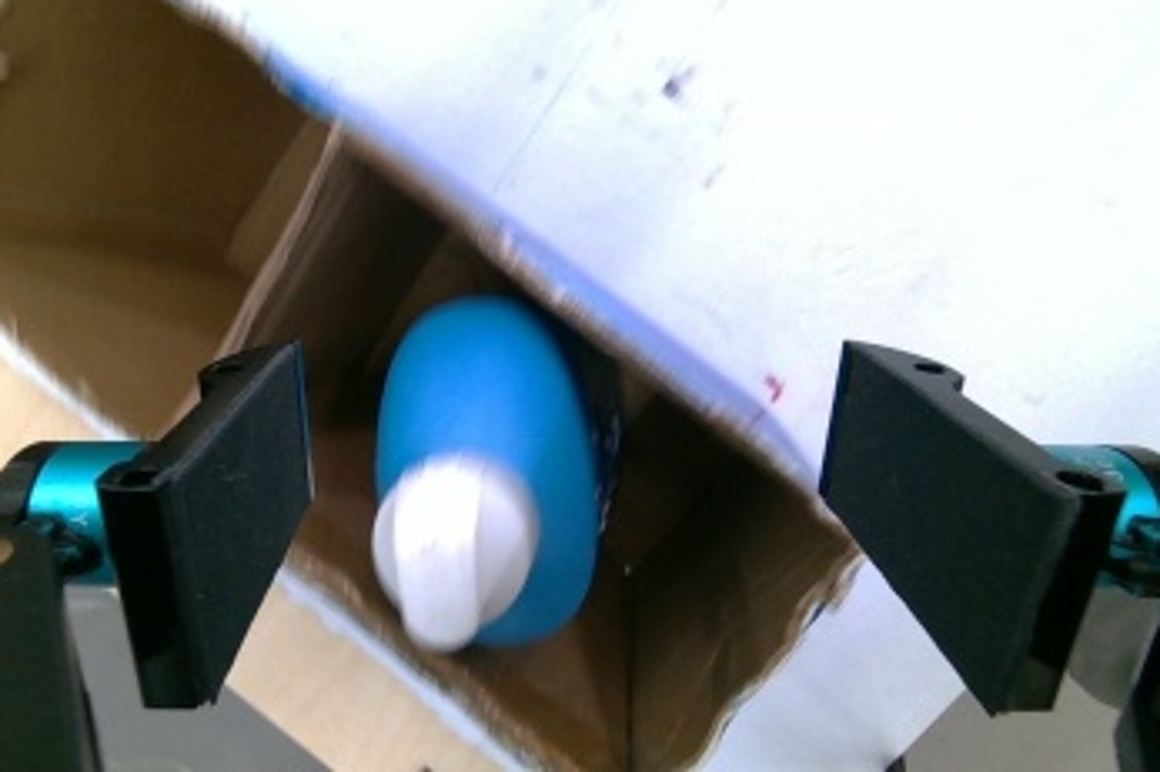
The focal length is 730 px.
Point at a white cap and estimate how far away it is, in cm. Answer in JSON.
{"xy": [459, 519], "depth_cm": 12.9}
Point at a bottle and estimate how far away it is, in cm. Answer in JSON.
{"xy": [496, 429], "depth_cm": 15.0}
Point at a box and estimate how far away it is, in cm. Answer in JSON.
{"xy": [158, 225], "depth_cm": 28.6}
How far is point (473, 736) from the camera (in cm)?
35.2
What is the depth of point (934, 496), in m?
0.083
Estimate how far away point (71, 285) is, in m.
0.227
